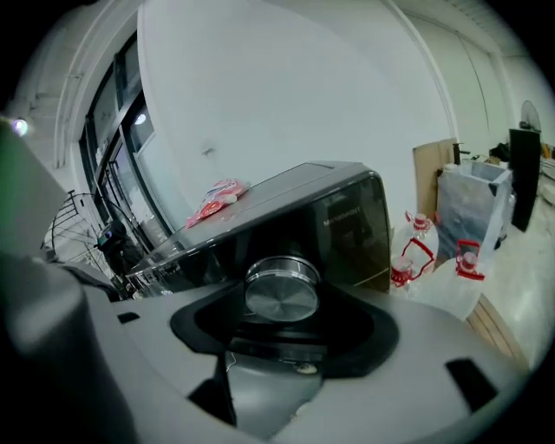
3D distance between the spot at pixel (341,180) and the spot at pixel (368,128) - 91.1 cm.
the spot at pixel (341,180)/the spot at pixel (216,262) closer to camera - The spot at pixel (341,180).
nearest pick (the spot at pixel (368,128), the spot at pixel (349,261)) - The spot at pixel (349,261).
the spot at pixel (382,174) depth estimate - 73.1 cm.
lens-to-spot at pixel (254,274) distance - 9.3 cm.
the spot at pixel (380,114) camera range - 56.6 cm.
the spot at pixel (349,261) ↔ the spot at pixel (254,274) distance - 7.8 cm.
